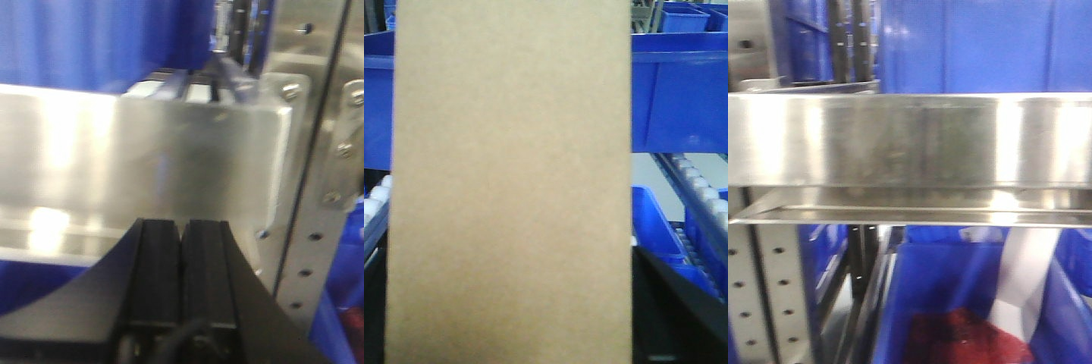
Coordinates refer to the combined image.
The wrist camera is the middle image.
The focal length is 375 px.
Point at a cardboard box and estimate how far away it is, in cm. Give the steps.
Position in the image: (510, 182)
Edges: (394, 182), (630, 182)
Size in the image = 630 - 394 = 236 px
True size ≈ 4.9 cm
Distance = focal length × true size / size in the image = 375 × 4.9 / 236 = 7.8 cm
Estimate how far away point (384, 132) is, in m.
0.543
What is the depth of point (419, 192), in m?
0.078
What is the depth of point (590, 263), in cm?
7.8
